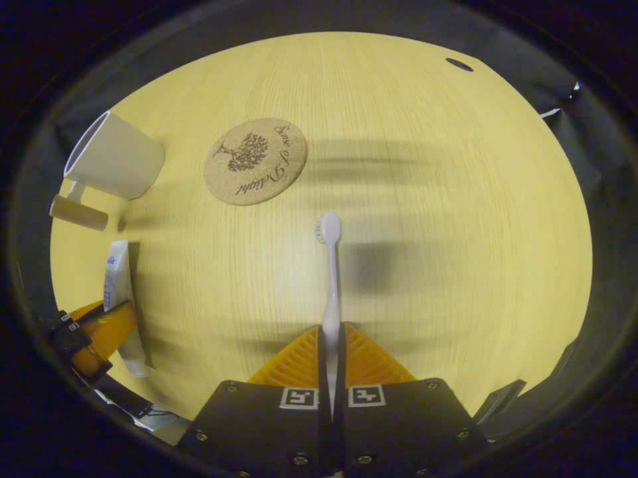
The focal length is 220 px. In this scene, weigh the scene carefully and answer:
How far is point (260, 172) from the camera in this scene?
159mm

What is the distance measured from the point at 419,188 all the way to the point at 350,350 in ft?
0.447

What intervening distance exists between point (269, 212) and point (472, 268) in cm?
16.1

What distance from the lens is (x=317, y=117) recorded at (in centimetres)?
16.8

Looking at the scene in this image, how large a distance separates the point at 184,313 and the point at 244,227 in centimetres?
10.0

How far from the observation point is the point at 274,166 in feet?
0.520

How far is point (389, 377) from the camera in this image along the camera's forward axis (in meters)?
0.076

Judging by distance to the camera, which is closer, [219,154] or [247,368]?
[247,368]

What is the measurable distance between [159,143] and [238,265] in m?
0.202

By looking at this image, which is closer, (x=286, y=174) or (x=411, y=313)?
(x=411, y=313)

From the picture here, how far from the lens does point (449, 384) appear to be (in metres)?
0.122

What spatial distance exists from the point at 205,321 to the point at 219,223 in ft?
0.297

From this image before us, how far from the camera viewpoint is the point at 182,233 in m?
0.160

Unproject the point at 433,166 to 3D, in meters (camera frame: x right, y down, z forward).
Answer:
(0.092, -0.069, 0.152)

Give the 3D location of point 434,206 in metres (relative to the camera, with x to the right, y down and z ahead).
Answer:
(0.086, -0.029, 0.147)

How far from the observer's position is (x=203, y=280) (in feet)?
0.501

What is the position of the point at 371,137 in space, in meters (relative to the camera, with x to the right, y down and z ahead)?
(0.043, -0.097, 0.161)

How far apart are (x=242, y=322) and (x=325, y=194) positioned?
0.123 m

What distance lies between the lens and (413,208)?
0.148 meters

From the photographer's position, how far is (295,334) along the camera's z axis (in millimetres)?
142
